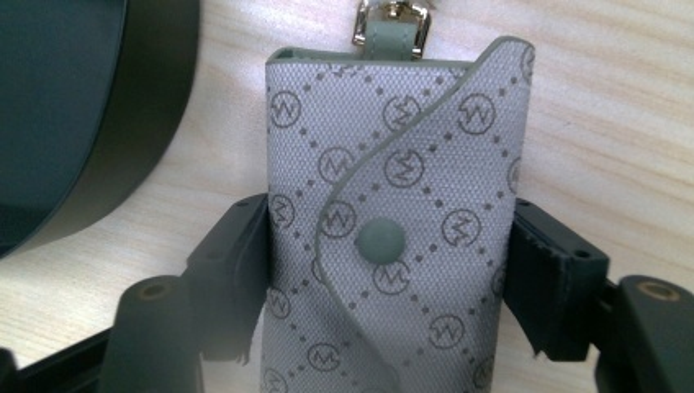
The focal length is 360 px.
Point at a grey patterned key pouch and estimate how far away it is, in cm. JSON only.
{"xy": [396, 135], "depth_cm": 6.5}
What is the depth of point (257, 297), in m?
0.077
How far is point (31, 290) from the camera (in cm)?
11.5
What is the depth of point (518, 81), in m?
0.065
